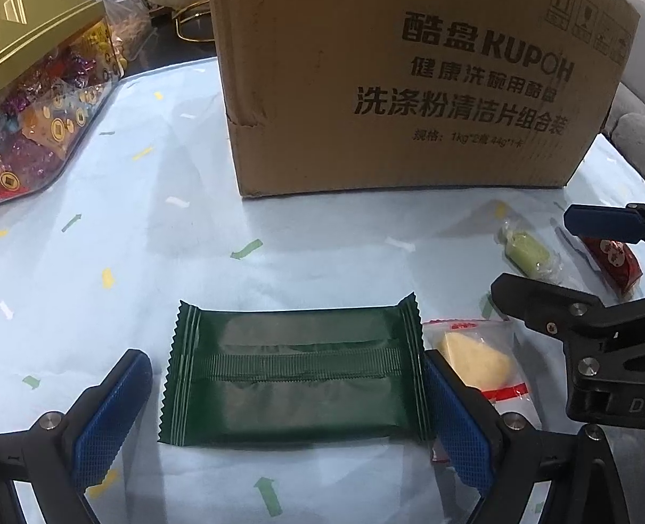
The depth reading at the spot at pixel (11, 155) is 0.134 m.
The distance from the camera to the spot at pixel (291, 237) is 0.148 m.
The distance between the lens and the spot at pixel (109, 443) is 0.067 m.
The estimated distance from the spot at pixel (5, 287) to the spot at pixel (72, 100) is 0.158 m.
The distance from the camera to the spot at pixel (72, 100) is 0.177 m.
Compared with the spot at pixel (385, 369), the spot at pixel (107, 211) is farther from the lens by 0.046 m.
